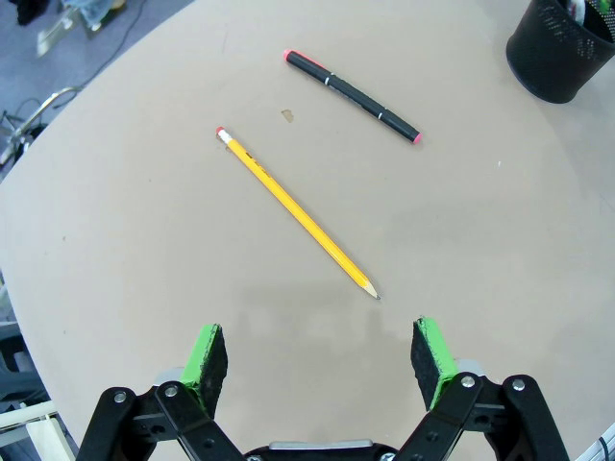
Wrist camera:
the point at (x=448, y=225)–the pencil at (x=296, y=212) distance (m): 0.112
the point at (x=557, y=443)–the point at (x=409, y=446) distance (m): 0.042
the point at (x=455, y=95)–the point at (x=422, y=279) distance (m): 0.151
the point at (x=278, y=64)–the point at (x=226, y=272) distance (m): 0.179
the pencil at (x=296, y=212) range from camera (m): 0.252
